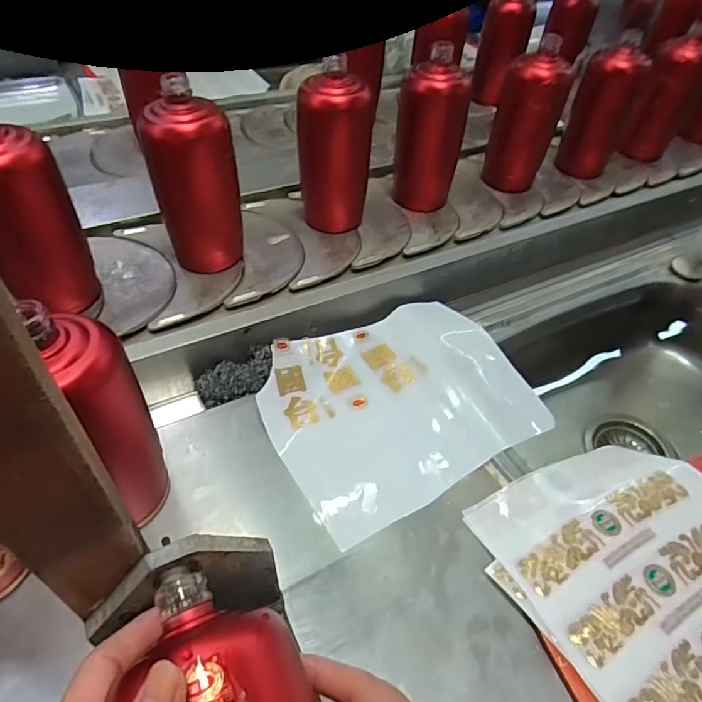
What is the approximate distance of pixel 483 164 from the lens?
29.98 inches

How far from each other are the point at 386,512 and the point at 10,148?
0.423 m

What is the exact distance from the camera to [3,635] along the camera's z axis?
0.339 metres

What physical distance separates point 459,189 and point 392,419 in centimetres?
40.4

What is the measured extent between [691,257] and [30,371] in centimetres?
74.7

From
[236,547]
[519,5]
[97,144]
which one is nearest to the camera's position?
[236,547]

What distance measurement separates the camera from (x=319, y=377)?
49.9cm

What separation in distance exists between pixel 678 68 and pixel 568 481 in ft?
2.275

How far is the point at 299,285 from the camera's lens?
55.7 centimetres

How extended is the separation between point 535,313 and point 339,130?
303 millimetres

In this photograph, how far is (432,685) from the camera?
0.323m

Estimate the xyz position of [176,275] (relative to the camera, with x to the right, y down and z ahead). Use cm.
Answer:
(-19.3, -8.3, 55.5)

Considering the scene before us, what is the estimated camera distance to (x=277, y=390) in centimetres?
46.4

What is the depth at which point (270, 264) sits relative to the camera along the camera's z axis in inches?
22.69

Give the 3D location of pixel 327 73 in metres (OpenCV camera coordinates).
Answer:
(-0.024, -0.288, 0.521)

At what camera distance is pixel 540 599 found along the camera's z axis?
0.354 metres

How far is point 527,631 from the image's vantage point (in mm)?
345

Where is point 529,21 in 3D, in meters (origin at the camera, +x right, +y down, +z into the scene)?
(0.305, -0.564, 0.858)

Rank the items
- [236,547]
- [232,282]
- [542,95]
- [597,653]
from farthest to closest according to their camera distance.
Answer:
[542,95], [232,282], [597,653], [236,547]

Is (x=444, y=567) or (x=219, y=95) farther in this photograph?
(x=219, y=95)

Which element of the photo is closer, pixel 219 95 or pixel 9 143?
pixel 9 143

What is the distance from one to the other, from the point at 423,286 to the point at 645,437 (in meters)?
0.320

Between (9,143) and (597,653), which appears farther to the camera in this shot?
(9,143)
